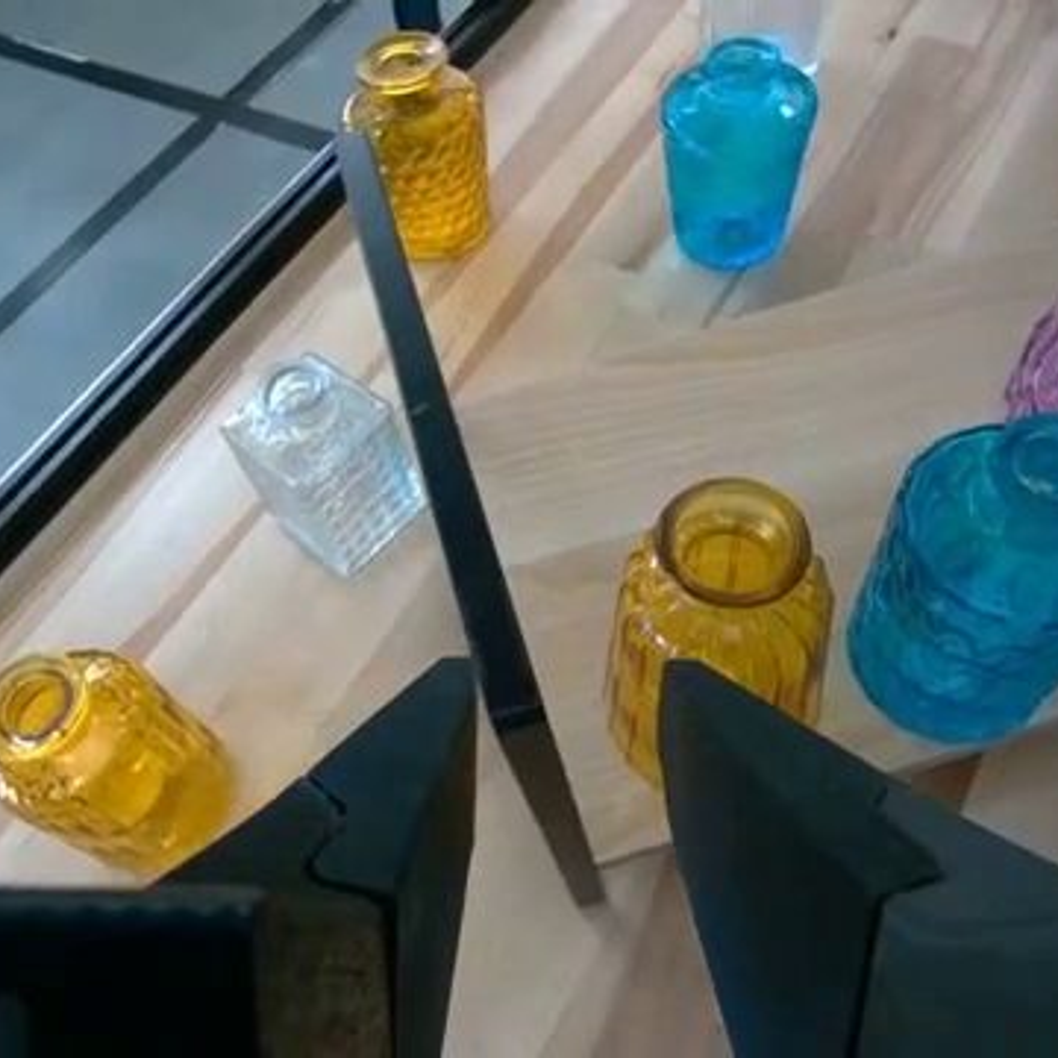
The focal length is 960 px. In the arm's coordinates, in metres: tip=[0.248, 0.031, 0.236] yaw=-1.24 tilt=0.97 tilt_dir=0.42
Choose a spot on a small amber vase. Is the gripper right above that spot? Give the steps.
Small amber vase: at (727, 598)
Going straight down, the gripper lands at: (633, 1026)
Error right in the picture ≈ 0.032 m
Error up in the picture ≈ 0.067 m
Picture right, in the arm's axes = (cos(yaw), sin(yaw)) = (cos(-1.24), sin(-1.24)) = (0.325, -0.946)
Picture up, in the arm's axes = (-sin(yaw), cos(yaw)) = (0.946, 0.325)
Move = error right × picture right + error up × picture up = 0.032 × (0.325, -0.946) + 0.067 × (0.946, 0.325) = (0.074, -0.008) m
Goal = tip + move = (0.248, 0.031) + (0.074, -0.008) = (0.322, 0.023) m
Distance to move = √(0.074² + (-0.008)²) = 0.074 m
Lined up (within 0.02 m)? 0.074 ≥ 0.02, so no
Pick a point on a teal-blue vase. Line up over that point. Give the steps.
Teal-blue vase: at (1012, 559)
Going straight down, the gripper lands at: (633, 1026)
Error right in the picture ≈ 0.103 m
Error up in the picture ≈ 0.082 m
Picture right, in the arm's axes = (cos(yaw), sin(yaw)) = (cos(-1.24), sin(-1.24)) = (0.325, -0.946)
Picture up, in the arm's axes = (-sin(yaw), cos(yaw)) = (0.946, 0.325)
Move = error right × picture right + error up × picture up = 0.103 × (0.325, -0.946) + 0.082 × (0.946, 0.325) = (0.111, -0.071) m
Goal = tip + move = (0.248, 0.031) + (0.111, -0.071) = (0.359, -0.040) m
Distance to move = √(0.111² + (-0.071)²) = 0.132 m
Lined up before moving (within 0.02 m)? 0.132 ≥ 0.02, so no
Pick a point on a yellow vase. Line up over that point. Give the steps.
Yellow vase: at (412, 107)
Going straight down, the gripper lands at: (633, 1026)
Error right in the picture ≈ -0.068 m
Error up in the picture ≈ 0.378 m
Picture right, in the arm's axes = (cos(yaw), sin(yaw)) = (cos(-1.24), sin(-1.24)) = (0.325, -0.946)
Picture up, in the arm's axes = (-sin(yaw), cos(yaw)) = (0.946, 0.325)
Move = error right × picture right + error up × picture up = -0.068 × (0.325, -0.946) + 0.378 × (0.946, 0.325) = (0.335, 0.187) m
Goal = tip + move = (0.248, 0.031) + (0.335, 0.187) = (0.583, 0.218) m
Distance to move = √(0.335² + 0.187²) = 0.384 m
Lined up before moving (within 0.02 m)? 0.384 ≥ 0.02, so no
